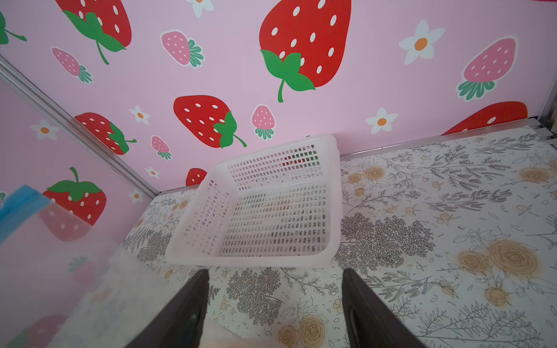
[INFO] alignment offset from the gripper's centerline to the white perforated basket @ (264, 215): 0.9 in to the left, then 8.9 in down
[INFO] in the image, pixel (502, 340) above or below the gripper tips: below
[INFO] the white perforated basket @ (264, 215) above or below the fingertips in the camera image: above
